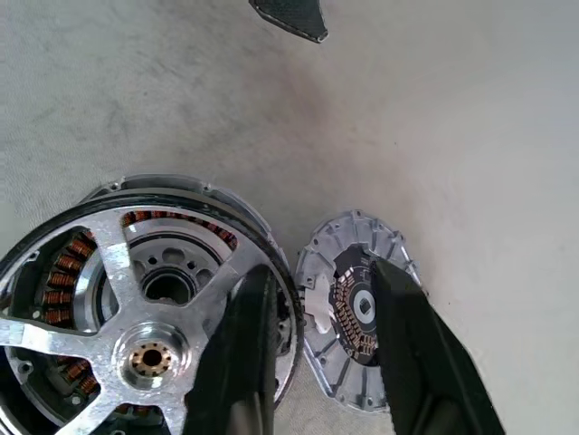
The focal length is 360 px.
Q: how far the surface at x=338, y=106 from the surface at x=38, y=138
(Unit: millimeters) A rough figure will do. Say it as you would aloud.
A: One hundred sixty-three millimetres.
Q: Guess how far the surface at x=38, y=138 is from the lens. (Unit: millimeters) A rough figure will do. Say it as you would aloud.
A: One hundred fifty-seven millimetres.
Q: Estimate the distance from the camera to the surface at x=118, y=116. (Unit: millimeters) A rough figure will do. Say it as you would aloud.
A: One hundred seventy-three millimetres.
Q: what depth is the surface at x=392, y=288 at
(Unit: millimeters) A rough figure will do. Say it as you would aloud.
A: Eighty-four millimetres.
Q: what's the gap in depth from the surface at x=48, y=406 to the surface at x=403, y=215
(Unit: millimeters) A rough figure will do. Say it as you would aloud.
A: One hundred twenty-one millimetres.
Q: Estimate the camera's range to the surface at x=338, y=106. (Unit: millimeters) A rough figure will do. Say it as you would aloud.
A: Two hundred twenty-seven millimetres.
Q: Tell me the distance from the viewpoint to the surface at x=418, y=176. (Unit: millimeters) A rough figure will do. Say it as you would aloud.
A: Two hundred thirty-two millimetres.
